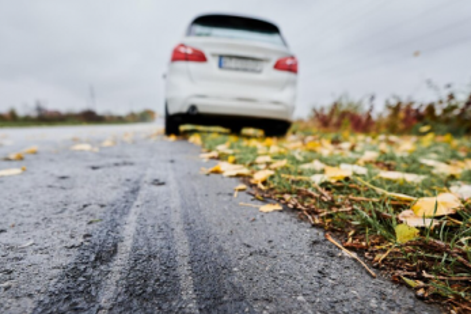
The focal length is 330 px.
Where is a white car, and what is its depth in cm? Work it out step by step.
Pixel: (231, 76)
Edges: (167, 79), (296, 74)
Apparent span = sqrt((296 - 167)^2 + (79 - 74)^2) = 129 px
Physical span ≈ 164.5 cm
Distance from the camera = focal length * physical span / apparent span = 330 * 164.5 / 129 = 420.8 cm
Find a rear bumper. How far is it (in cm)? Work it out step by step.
Pixel: (228, 98)
Edges: (166, 93), (293, 105)
Apparent span = sqrt((293 - 166)^2 + (105 - 93)^2) = 128 px
Physical span ≈ 163.2 cm
Distance from the camera = focal length * physical span / apparent span = 330 * 163.2 / 128 = 420.7 cm
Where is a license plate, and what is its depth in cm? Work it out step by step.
Pixel: (239, 64)
Edges: (219, 61), (262, 65)
Apparent span = sqrt((262 - 219)^2 + (65 - 61)^2) = 43 px
Physical span ≈ 55.1 cm
Distance from the camera = focal length * physical span / apparent span = 330 * 55.1 / 43 = 422.9 cm
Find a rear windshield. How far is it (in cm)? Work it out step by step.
Pixel: (236, 29)
Edges: (190, 25), (281, 36)
Apparent span = sqrt((281 - 190)^2 + (36 - 25)^2) = 92 px
Physical span ≈ 128.8 cm
Distance from the camera = focal length * physical span / apparent span = 330 * 128.8 / 92 = 462.0 cm
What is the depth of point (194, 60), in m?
4.119
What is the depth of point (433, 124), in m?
6.175
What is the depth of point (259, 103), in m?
4.226
